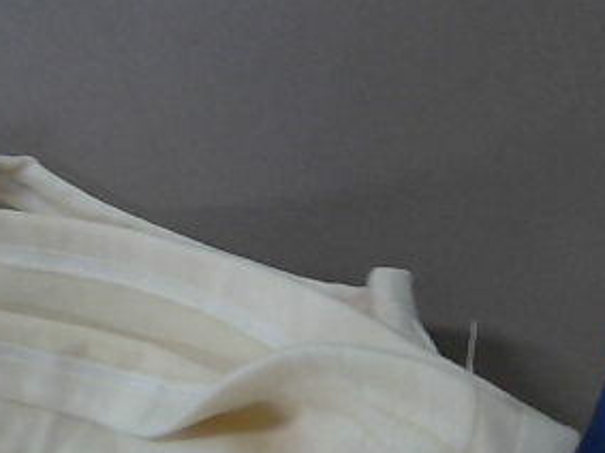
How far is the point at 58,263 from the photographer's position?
0.310 meters

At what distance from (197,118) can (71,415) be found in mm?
102

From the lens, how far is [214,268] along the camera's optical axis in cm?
29.6

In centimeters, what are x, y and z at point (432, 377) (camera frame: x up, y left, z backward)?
(-3.8, -3.3, -25.0)

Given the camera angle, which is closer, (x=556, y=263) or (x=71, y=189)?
(x=556, y=263)

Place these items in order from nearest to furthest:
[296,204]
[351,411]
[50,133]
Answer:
[351,411] < [296,204] < [50,133]

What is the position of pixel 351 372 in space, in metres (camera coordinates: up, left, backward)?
(-0.038, -0.013, -0.261)

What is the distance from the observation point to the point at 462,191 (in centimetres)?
29.9

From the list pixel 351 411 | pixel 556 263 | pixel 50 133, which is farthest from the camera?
pixel 50 133

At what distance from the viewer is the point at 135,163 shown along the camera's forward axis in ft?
1.076

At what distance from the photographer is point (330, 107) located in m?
0.310

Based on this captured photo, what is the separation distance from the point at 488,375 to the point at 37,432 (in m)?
0.140

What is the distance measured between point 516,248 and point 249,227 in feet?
0.275

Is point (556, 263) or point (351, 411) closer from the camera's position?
point (351, 411)

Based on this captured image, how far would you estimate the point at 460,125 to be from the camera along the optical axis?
29.9cm

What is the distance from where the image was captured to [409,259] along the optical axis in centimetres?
30.3

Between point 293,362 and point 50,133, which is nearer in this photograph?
point 293,362

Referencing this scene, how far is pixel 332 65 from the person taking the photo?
0.310 m

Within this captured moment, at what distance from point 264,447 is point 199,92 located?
0.116 m

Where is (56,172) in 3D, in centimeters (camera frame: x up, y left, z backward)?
(1.9, 8.4, -33.6)

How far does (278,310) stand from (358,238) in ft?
0.124

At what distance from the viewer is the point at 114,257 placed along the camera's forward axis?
306mm
